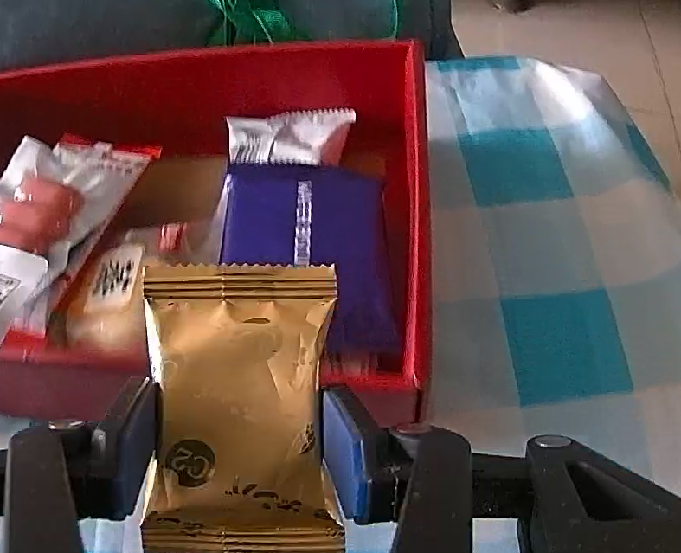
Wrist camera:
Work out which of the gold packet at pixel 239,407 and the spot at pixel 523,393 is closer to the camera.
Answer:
Depth-wise, of the gold packet at pixel 239,407 and the spot at pixel 523,393, the nearer is the gold packet at pixel 239,407.
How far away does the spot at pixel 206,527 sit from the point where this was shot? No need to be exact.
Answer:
The camera is separated from the spot at pixel 206,527 by 13 cm.
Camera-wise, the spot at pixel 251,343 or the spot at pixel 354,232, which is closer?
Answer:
When the spot at pixel 251,343 and the spot at pixel 354,232 are compared by distance to the camera, the closer is the spot at pixel 251,343.
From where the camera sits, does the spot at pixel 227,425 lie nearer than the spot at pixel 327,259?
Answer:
yep
